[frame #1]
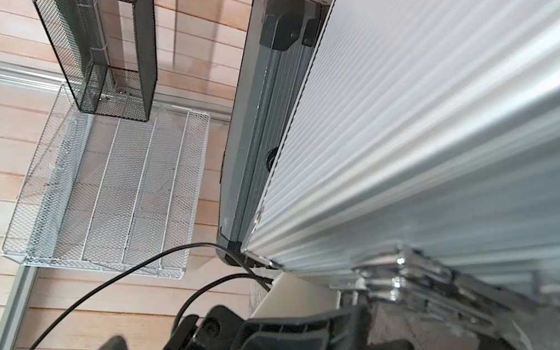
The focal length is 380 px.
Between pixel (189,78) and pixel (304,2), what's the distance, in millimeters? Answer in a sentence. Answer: Taking depth into account, pixel (189,78) and pixel (304,2) are 585 millimetres apart.
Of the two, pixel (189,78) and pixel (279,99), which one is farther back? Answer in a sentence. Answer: From the camera's viewpoint, the farther of pixel (189,78) and pixel (279,99) is pixel (189,78).
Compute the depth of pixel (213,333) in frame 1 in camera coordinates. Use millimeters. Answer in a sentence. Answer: The distance from the camera to pixel (213,333) in frame 1 is 171 millimetres.
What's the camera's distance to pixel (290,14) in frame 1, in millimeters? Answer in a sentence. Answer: Pixel (290,14) in frame 1 sits 340 millimetres from the camera.
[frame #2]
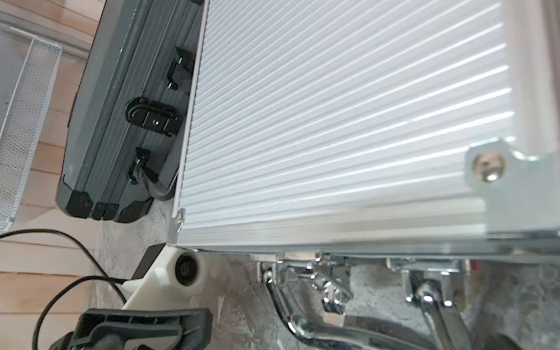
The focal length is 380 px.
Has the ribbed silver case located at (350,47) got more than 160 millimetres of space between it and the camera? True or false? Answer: False.
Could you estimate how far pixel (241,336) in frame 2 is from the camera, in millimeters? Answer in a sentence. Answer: The range from the camera to pixel (241,336) in frame 2 is 269 millimetres.
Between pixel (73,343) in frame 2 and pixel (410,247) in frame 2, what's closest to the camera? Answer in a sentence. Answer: Between pixel (73,343) in frame 2 and pixel (410,247) in frame 2, the one more in the foreground is pixel (410,247) in frame 2.
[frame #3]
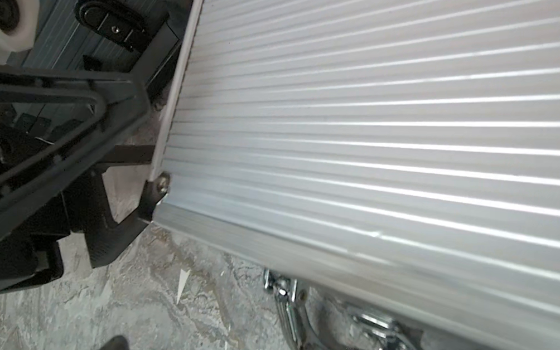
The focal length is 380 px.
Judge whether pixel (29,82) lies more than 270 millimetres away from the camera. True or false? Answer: False.
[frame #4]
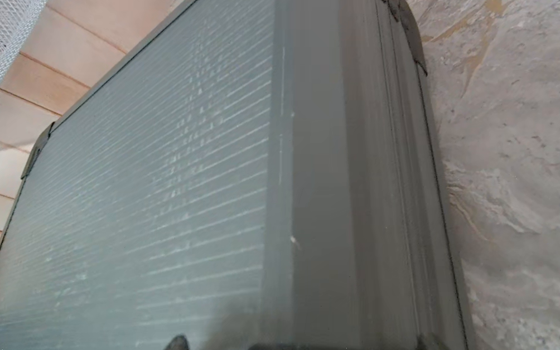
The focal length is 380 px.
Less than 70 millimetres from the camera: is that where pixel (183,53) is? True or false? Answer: False.
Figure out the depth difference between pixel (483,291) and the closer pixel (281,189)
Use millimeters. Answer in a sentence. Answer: Measured from the camera, pixel (483,291) sits behind pixel (281,189) by 59 millimetres.
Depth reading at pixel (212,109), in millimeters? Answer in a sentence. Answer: The distance between the lens and pixel (212,109) is 132 millimetres.
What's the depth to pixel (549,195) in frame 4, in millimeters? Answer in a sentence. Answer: By my estimate, pixel (549,195) in frame 4 is 139 millimetres from the camera.
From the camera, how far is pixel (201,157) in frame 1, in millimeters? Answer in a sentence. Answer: The camera sees pixel (201,157) in frame 1 at a depth of 839 millimetres.
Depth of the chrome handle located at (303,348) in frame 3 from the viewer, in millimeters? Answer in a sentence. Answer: Relative to the camera, the chrome handle located at (303,348) in frame 3 sits at a depth of 167 millimetres.
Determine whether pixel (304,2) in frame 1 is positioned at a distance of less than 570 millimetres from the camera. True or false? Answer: True.
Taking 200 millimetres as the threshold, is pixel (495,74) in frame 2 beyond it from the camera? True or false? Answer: False.
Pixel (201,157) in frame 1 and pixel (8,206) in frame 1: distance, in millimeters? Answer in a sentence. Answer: The actual distance between pixel (201,157) in frame 1 and pixel (8,206) in frame 1 is close to 392 millimetres.
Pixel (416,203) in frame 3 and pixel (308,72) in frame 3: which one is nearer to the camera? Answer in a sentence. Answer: Between pixel (416,203) in frame 3 and pixel (308,72) in frame 3, the lens is nearest to pixel (416,203) in frame 3.
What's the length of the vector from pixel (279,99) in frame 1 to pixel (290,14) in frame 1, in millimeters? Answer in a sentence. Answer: In the real scene, pixel (279,99) in frame 1 and pixel (290,14) in frame 1 are separated by 80 millimetres, point to point.
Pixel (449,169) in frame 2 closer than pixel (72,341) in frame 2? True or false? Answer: True.
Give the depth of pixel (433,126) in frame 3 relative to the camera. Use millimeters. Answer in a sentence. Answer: The z-distance from the camera to pixel (433,126) in frame 3 is 85 millimetres.
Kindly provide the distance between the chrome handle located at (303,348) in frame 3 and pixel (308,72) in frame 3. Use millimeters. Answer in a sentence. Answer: The direct distance between the chrome handle located at (303,348) in frame 3 and pixel (308,72) in frame 3 works out to 112 millimetres.
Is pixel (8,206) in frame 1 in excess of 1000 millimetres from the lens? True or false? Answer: False.
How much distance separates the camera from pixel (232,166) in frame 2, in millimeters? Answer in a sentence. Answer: Pixel (232,166) in frame 2 appears at a camera distance of 187 millimetres.
